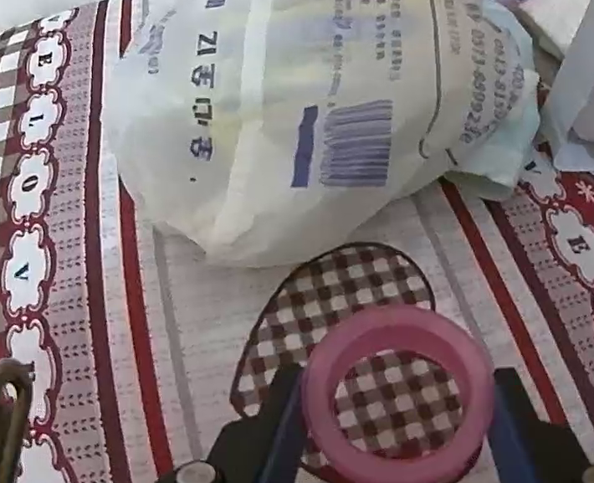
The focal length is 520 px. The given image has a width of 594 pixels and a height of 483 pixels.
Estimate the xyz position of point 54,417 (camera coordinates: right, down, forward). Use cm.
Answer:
(-7.7, 5.2, 14.0)

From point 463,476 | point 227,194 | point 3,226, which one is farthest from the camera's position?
point 3,226

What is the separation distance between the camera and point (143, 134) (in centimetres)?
16.7

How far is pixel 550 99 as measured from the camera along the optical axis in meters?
0.185

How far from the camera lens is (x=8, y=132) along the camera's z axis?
0.202m

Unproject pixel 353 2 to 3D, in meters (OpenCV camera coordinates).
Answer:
(0.016, -0.080, 0.159)

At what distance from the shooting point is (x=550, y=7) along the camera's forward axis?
0.218 metres

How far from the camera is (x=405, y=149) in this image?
5.61 inches

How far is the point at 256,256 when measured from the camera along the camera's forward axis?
0.469 feet

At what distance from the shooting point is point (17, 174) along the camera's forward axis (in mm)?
189

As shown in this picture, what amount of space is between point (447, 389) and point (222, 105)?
115mm

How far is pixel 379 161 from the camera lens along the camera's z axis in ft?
0.457

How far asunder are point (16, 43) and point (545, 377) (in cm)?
28.8

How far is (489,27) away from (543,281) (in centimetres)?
8.9

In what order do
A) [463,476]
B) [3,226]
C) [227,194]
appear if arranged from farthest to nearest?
[3,226] → [227,194] → [463,476]

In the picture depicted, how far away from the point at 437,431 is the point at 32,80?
0.231 m

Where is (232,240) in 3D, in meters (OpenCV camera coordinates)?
(-0.018, 0.000, 0.142)

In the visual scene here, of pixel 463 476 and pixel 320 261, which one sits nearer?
pixel 463 476

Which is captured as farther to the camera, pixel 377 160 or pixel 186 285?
pixel 186 285

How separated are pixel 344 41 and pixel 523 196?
0.089 metres

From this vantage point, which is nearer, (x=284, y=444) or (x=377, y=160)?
(x=284, y=444)

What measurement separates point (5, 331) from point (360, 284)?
0.123 m

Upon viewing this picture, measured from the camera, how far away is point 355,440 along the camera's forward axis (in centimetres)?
13.7
